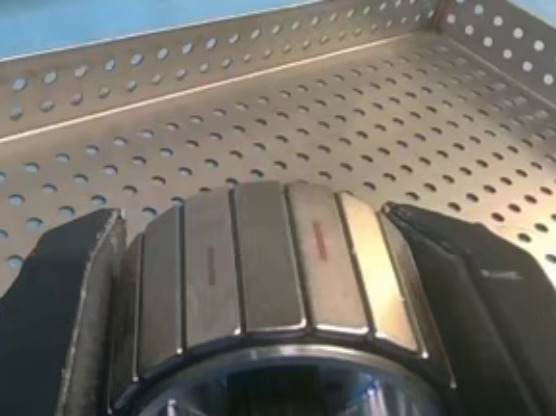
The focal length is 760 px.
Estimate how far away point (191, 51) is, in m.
0.35
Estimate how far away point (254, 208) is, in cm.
8.5
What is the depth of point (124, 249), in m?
0.10
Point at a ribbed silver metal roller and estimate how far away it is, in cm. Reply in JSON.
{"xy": [312, 382], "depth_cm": 7.9}
